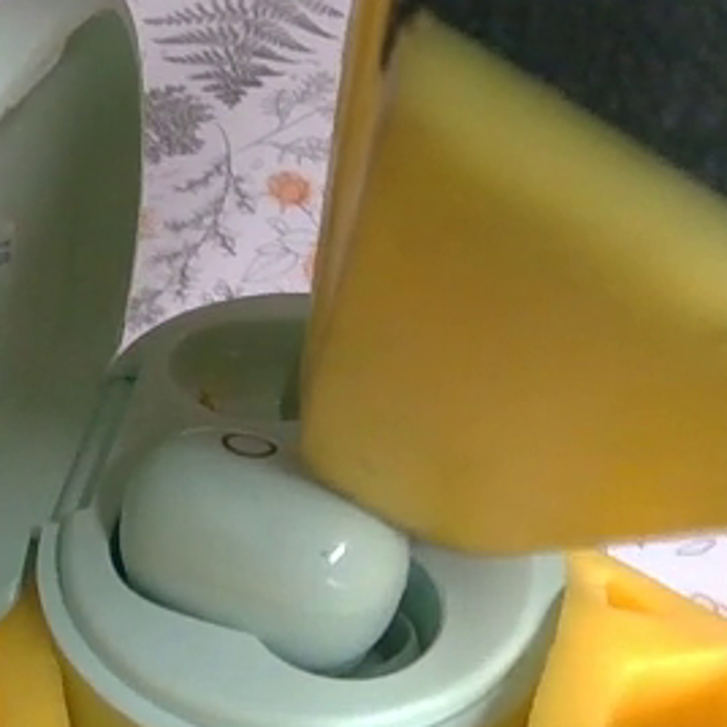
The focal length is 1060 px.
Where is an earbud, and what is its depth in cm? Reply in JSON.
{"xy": [256, 571], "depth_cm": 7.0}
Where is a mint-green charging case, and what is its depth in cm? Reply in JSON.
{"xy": [297, 693], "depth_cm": 6.5}
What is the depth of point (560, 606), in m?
0.075
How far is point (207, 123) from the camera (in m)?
0.496
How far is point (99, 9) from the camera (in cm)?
8.5
